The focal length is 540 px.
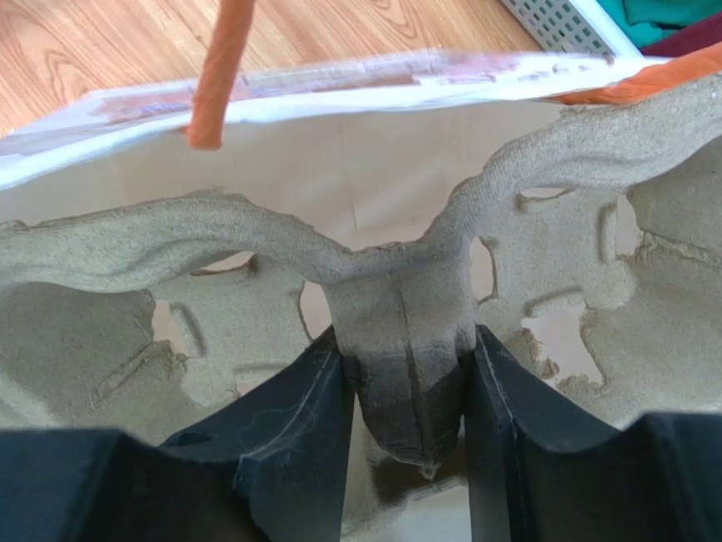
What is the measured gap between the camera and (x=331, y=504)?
11.2cm

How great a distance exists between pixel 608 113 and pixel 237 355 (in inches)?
4.46

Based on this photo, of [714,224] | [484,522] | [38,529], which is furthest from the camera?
[714,224]

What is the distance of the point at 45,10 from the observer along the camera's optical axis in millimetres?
363

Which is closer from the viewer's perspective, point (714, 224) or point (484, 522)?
point (484, 522)

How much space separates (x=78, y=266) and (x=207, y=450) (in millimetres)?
65

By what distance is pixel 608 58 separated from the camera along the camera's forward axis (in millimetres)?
340

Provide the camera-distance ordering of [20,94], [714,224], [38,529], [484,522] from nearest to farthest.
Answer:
[38,529], [484,522], [714,224], [20,94]

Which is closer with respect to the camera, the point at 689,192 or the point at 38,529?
the point at 38,529

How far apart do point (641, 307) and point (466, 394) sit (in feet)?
0.23

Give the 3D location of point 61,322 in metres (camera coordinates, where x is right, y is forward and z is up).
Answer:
(-0.073, 0.137, -0.013)

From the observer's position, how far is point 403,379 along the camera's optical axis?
0.12 metres

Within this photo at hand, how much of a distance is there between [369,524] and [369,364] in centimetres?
4.8

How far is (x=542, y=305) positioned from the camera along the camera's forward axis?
15.6 centimetres

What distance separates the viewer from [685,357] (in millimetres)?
146

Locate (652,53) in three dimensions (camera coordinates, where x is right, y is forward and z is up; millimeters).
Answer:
(180, 317, 135)

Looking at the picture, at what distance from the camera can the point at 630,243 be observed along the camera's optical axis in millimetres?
154

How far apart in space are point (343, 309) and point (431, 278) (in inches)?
0.77

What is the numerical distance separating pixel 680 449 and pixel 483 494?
0.241 ft

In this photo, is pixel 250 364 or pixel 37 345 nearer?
pixel 37 345

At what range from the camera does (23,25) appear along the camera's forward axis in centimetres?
36.1

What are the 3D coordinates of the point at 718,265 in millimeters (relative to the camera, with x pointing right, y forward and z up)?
(95, 134, 2)

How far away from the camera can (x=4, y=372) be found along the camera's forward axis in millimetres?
130
